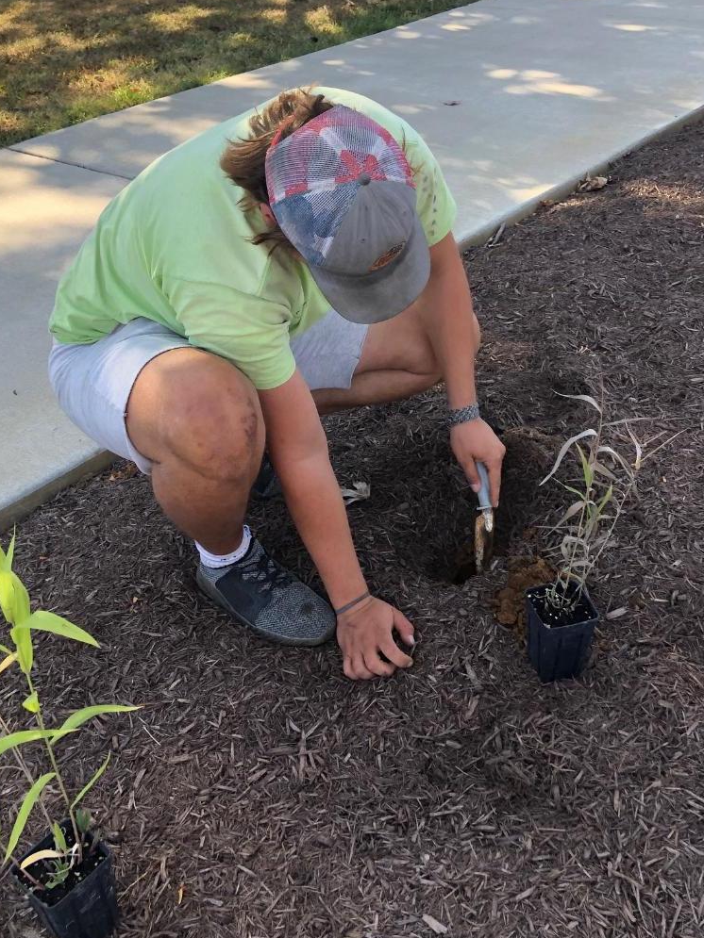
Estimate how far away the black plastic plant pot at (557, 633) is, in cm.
193.2
